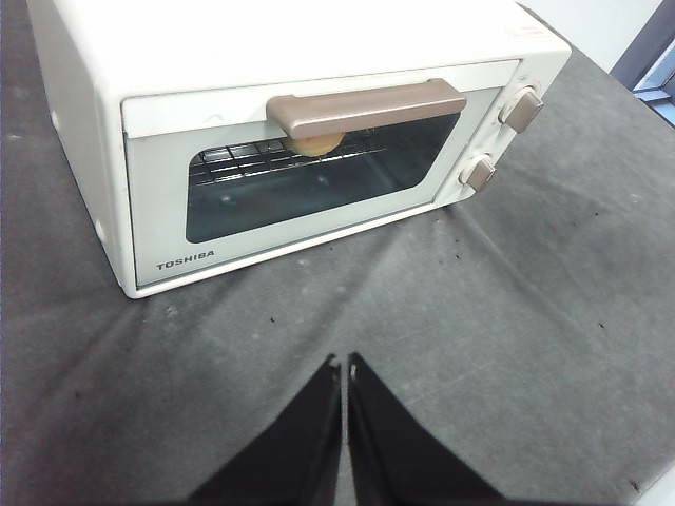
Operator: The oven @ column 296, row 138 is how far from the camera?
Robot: Around 10.5 inches.
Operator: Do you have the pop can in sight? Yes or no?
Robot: No.
